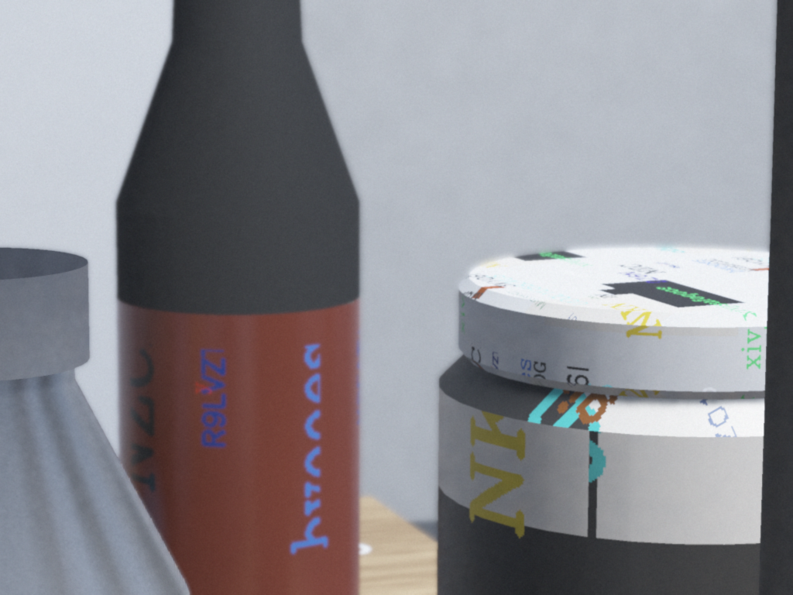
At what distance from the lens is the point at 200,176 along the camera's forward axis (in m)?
0.567

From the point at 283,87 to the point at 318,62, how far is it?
103.80 inches

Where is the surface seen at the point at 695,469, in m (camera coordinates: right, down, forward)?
(0.050, 0.029, 0.407)

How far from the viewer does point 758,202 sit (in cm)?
328.6

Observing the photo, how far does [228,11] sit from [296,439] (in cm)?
10.3

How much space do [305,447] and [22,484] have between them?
0.271 m

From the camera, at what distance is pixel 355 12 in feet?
10.468

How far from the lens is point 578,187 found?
325.8 centimetres

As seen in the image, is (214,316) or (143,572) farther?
(214,316)

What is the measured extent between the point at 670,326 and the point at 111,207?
1.989 feet

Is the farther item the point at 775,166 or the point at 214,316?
the point at 214,316

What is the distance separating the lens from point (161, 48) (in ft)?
3.237

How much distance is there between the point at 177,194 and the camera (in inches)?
22.37

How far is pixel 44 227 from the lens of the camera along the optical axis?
38.65 inches

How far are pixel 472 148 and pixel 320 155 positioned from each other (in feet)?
8.746

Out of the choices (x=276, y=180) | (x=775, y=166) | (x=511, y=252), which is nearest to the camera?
(x=775, y=166)

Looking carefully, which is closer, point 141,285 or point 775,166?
point 775,166

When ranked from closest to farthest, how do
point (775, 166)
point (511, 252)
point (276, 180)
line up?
1. point (775, 166)
2. point (276, 180)
3. point (511, 252)

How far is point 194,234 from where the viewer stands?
0.566 metres

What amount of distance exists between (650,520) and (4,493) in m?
0.138

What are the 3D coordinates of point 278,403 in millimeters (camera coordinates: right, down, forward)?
(-28, 25, 574)

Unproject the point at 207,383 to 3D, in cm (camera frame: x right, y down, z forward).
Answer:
(-4.4, 2.0, 57.1)

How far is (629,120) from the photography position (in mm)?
3250
